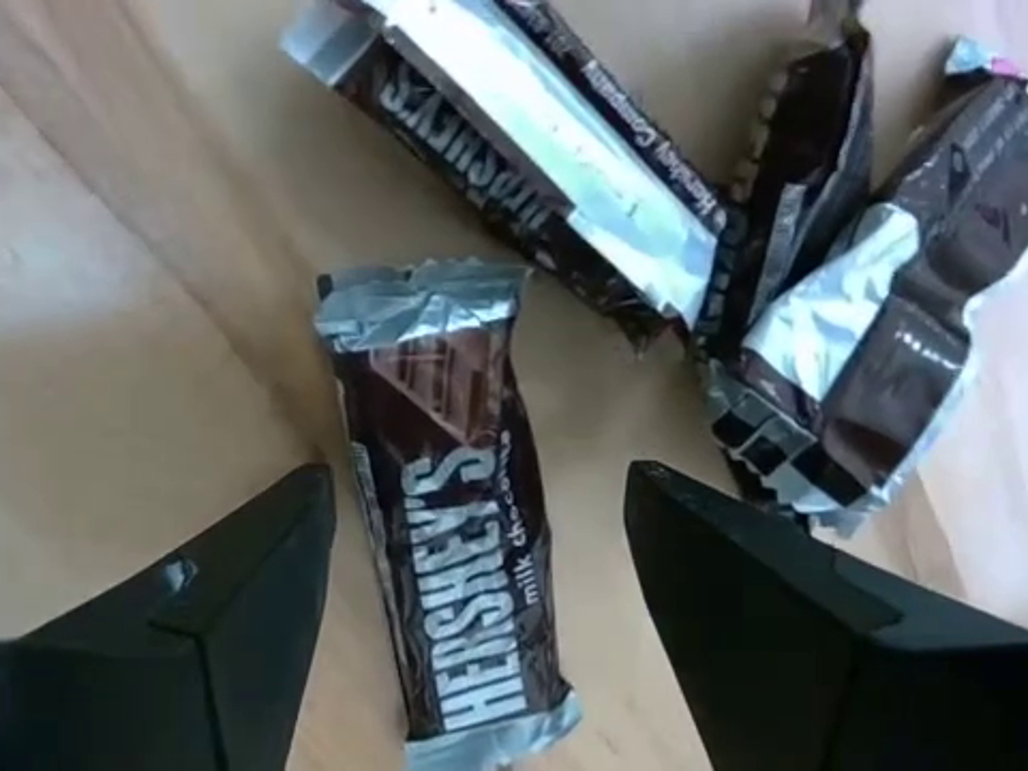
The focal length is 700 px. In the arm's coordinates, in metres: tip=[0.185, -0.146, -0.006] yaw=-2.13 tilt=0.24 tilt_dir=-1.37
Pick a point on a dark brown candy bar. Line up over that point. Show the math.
Dark brown candy bar: at (414, 324)
Spot straight below the gripper: (499, 498)
Gap right in the picture: about -0.014 m
Gap up in the picture: about 0.028 m
Picture right, in the arm's axes = (cos(yaw), sin(yaw)) = (cos(-2.13), sin(-2.13)) = (-0.531, -0.848)
Picture up, in the arm's axes = (-sin(yaw), cos(yaw)) = (0.848, -0.531)
Move = gap right * picture right + gap up * picture up = -0.014 * (-0.531, -0.848) + 0.028 * (0.848, -0.531) = (0.031, -0.003) m
Goal = tip + move = (0.185, -0.146) + (0.031, -0.003) = (0.216, -0.149) m
Length of the move = sqrt(0.031^2 + (-0.003)^2) = 0.031 m
Lined up already (within 0.02 m)? 0.031 >= 0.02, so no
